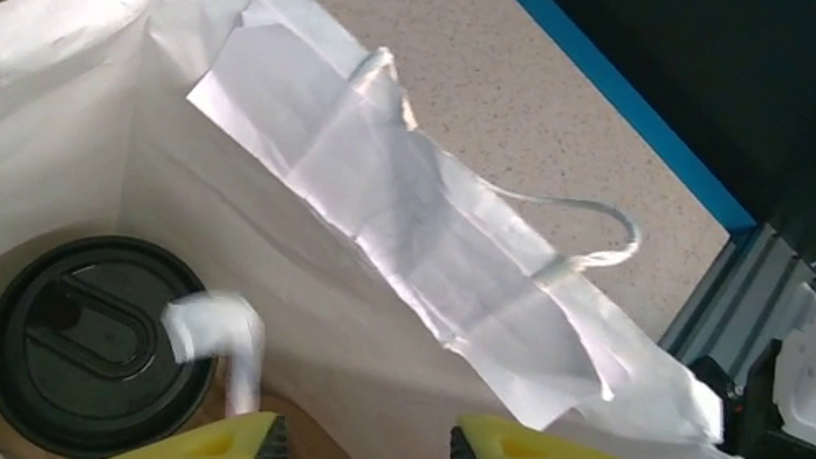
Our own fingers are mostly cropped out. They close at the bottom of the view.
Operator: Left or right: where is the bag seen at (x=326, y=144) relative to the jaws? Answer in a sentence.
Robot: With the gripper as reference, the bag seen at (x=326, y=144) sits to the left.
Operator: With 67 millimeters more along my pointing direction, would I still be short of the bag seen at (x=326, y=144)? True or false?
Robot: true
Operator: Is the coffee cup seen at (x=95, y=343) sitting left or right of the fingertips? Answer in a sentence.
Robot: Aligning the TCP with the coffee cup seen at (x=95, y=343) requires a shift to the left.
Operator: What's the remaining forward stroke to the coffee cup seen at (x=95, y=343) in mm? Answer in a sentence.
Robot: The axial distance from the jaws to the coffee cup seen at (x=95, y=343) is 129 millimeters.
